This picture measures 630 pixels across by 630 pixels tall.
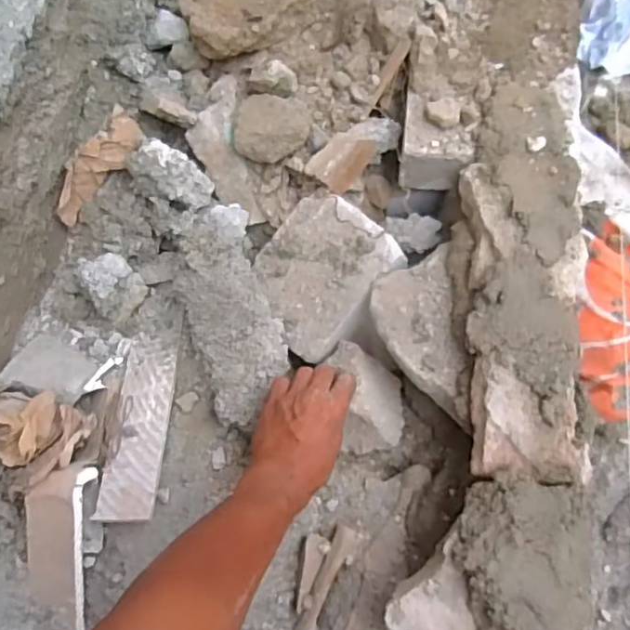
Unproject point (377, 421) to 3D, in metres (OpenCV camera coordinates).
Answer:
(0.064, 0.109, 0.613)

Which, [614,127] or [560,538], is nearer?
[560,538]

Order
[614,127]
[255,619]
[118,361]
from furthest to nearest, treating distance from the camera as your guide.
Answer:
[614,127] > [118,361] > [255,619]

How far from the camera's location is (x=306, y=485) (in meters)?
0.506

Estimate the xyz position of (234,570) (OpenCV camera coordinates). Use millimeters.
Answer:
(-51, 161, 381)

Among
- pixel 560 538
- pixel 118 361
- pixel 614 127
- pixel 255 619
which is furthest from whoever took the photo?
pixel 614 127

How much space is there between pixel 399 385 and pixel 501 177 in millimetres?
260

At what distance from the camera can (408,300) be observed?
0.625m

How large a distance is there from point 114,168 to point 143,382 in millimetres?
250

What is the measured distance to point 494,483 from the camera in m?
0.510

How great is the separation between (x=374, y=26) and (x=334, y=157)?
18.4 centimetres

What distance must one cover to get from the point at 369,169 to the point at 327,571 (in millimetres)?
460

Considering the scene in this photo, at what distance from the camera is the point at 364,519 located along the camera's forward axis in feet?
2.020

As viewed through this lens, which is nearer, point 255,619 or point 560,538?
point 560,538

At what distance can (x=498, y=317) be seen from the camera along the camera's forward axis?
555 mm

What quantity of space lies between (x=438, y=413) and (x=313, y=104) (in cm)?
38.8

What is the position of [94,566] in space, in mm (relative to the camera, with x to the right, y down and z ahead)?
(-218, 247, 588)

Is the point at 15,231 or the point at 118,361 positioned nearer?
the point at 15,231

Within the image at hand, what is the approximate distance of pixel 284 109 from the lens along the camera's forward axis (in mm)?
648

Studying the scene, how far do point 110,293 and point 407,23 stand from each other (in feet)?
1.541

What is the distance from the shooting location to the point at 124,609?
315 mm

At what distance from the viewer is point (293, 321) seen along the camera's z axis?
0.673m

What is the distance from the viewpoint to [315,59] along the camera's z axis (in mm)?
700
